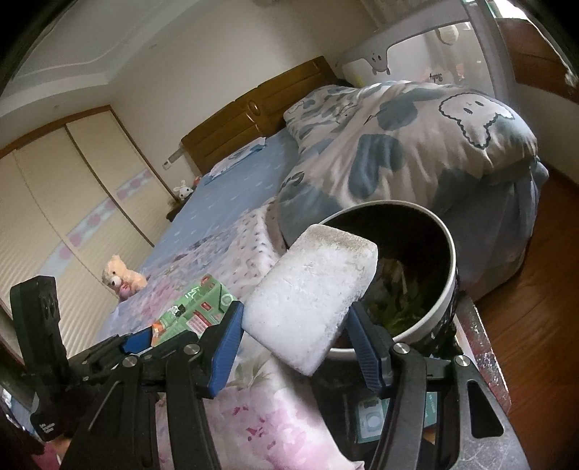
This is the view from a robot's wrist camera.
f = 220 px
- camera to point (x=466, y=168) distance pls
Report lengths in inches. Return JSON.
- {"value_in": 10.1}
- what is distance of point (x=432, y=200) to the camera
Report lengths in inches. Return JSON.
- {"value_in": 11.6}
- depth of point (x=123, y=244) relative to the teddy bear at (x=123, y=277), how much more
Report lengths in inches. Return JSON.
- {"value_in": 38.7}
